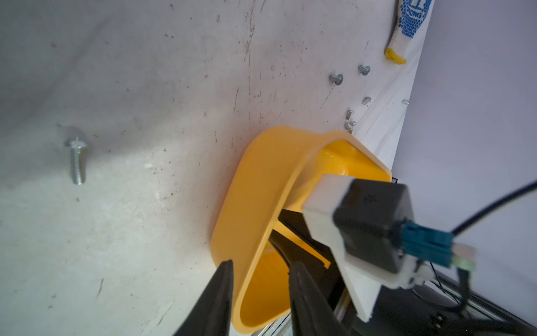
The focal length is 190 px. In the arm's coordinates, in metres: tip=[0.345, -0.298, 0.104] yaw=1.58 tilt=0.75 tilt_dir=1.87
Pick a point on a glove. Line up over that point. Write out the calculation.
Glove: pixel (411, 20)
Spot straight below the gripper: (195, 209)
Error right in the picture ≈ 0.355 m
Error up in the picture ≈ 0.202 m
Picture right, in the arm's axes = (cos(yaw), sin(yaw)) = (cos(1.58), sin(1.58)) = (-0.009, 1.000)
Picture up, in the arm's axes = (-sin(yaw), cos(yaw)) = (-1.000, -0.009)
Move = error right × picture right + error up × picture up = 0.355 × (-0.009, 1.000) + 0.202 × (-1.000, -0.009) = (-0.205, 0.353) m
Goal = tip + move = (0.345, -0.298) + (-0.205, 0.353) = (0.140, 0.055) m
Distance to move = √((-0.205)² + 0.353²) = 0.408 m
Already lined up (within 0.02 m)? 0.408 ≥ 0.02, so no
